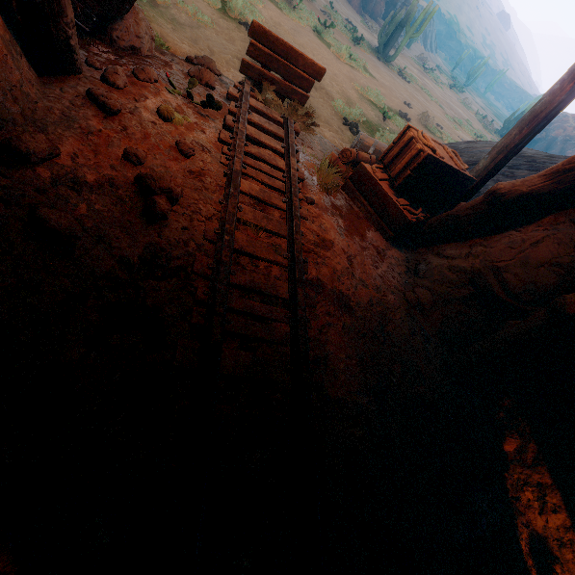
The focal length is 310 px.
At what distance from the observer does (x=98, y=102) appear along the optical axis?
2.69m

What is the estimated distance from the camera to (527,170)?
6.02 metres

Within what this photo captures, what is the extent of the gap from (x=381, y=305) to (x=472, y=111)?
106 feet

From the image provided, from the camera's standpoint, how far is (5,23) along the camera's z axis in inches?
85.7

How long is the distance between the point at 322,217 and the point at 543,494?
356cm

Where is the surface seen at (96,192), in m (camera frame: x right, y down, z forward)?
(-1.45, -0.73, 2.34)

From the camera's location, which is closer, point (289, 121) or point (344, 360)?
point (344, 360)

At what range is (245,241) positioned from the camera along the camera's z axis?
2.89 meters

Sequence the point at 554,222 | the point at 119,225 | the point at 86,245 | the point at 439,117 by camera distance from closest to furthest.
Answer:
1. the point at 86,245
2. the point at 119,225
3. the point at 554,222
4. the point at 439,117

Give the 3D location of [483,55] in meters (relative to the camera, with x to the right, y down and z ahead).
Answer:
(39.69, -46.94, 62.65)

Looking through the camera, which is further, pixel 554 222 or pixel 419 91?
pixel 419 91

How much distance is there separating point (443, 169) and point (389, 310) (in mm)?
2044

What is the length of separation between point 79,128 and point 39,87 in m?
0.51

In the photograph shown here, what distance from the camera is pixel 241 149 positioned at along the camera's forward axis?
11.5 feet

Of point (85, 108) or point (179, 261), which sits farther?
point (85, 108)

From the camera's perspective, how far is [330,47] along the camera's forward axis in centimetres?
1211

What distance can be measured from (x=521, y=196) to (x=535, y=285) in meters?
1.00

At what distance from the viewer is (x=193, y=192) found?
2.87 meters

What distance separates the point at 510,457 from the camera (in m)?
3.15

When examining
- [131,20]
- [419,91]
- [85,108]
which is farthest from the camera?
[419,91]

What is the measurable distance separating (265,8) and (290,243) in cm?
1136

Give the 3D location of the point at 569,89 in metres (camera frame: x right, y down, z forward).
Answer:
(3.14, -2.21, 3.45)

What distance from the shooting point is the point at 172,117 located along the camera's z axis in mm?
3200
